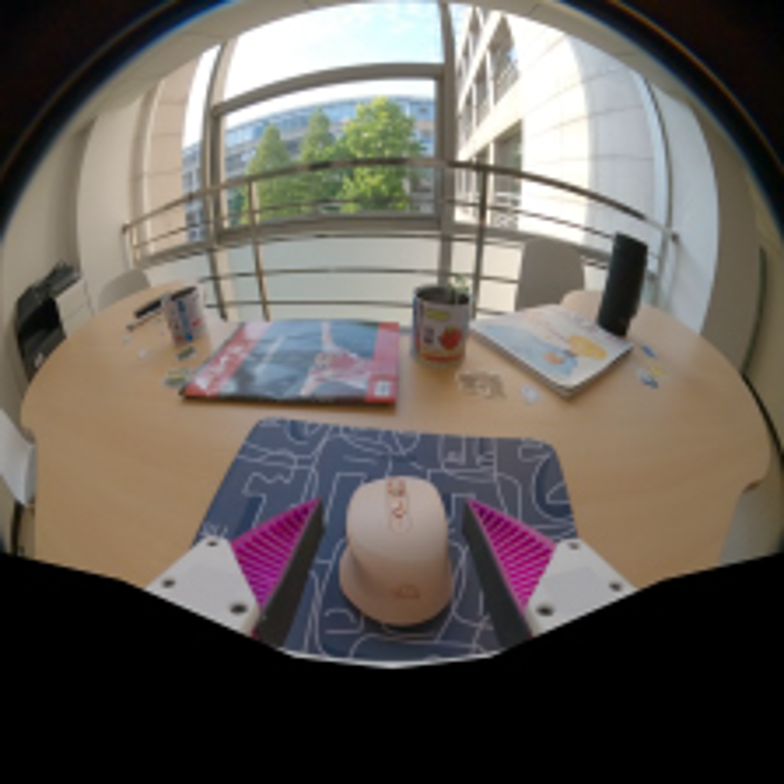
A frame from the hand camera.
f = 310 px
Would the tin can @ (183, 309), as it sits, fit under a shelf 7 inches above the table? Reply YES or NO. YES.
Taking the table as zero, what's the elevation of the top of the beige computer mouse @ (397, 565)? Approx. 2.0 inches.
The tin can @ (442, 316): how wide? Approx. 2.5 inches.
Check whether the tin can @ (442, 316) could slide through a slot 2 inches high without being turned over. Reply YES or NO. NO.
